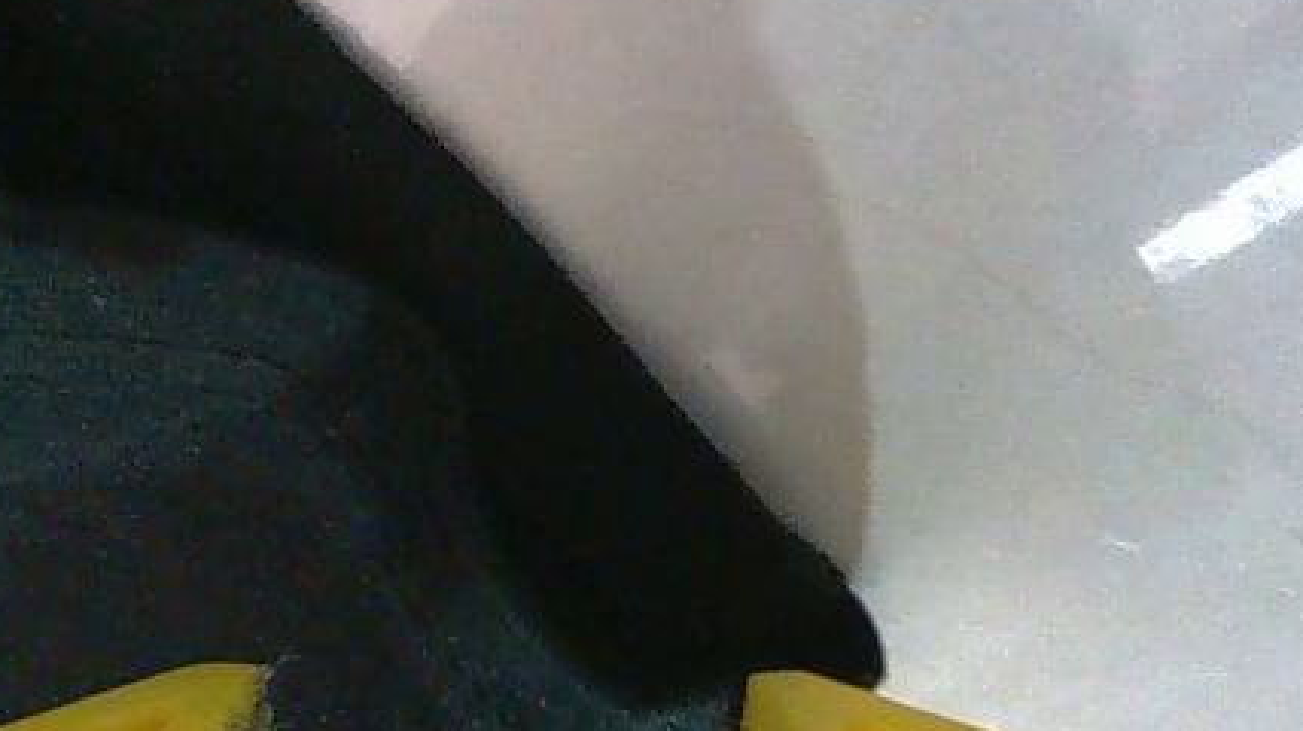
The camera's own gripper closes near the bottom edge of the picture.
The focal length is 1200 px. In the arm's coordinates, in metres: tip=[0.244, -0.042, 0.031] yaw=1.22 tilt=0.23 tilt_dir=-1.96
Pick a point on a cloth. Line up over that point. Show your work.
Cloth: at (19, 339)
Going straight down, the gripper lands at: (547, 593)
Offset right in the picture ≈ -0.048 m
Offset up in the picture ≈ 0.021 m
Picture right, in the arm's axes = (cos(yaw), sin(yaw)) = (cos(1.22), sin(1.22)) = (0.344, 0.939)
Picture up, in the arm's axes = (-sin(yaw), cos(yaw)) = (-0.939, 0.344)
Move = offset right × picture right + offset up × picture up = -0.048 × (0.344, 0.939) + 0.021 × (-0.939, 0.344) = (-0.036, -0.038) m
New position = tip + move = (0.244, -0.042) + (-0.036, -0.038) = (0.208, -0.080) m
Length of the move = √((-0.036)² + (-0.038)²) = 0.052 m
Lined up already (within 0.02 m)? 0.052 ≥ 0.02, so no
